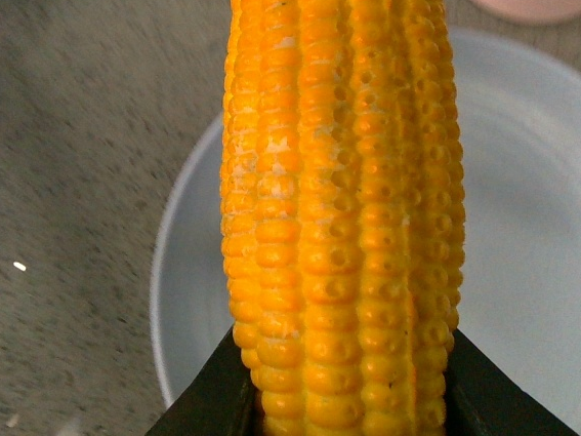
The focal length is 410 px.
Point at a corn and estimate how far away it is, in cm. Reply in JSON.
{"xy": [343, 213], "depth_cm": 6.4}
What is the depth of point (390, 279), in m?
0.06
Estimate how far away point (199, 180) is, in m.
0.17
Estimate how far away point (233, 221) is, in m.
0.07
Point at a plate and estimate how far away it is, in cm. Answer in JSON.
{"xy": [545, 290], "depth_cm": 18.2}
